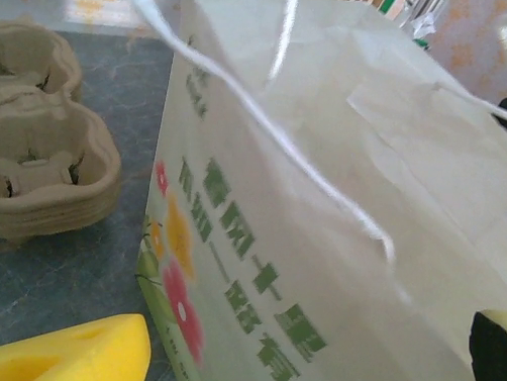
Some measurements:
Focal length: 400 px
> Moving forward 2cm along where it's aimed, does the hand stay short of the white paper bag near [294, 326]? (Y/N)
Y
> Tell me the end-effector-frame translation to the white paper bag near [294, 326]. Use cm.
0.4 left, 3.2 down, 3.3 forward
